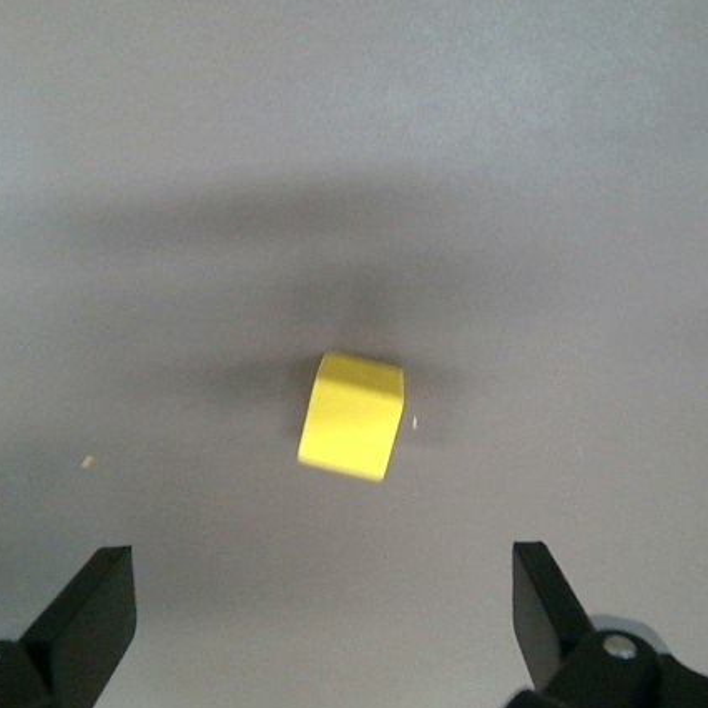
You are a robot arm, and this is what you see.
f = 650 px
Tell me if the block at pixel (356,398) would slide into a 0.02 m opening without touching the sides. No
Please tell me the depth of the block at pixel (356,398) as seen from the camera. About 34.5 cm
